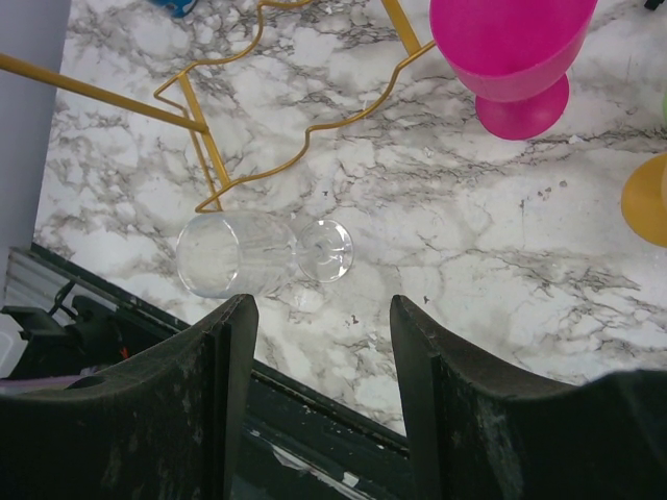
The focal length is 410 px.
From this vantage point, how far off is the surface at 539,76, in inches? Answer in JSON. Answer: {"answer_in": 8.4}
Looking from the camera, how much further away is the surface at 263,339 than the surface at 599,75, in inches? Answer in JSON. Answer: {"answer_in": 5.9}
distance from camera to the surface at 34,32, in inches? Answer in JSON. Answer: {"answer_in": 25.0}
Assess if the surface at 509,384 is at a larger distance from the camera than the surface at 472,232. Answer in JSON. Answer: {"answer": false}
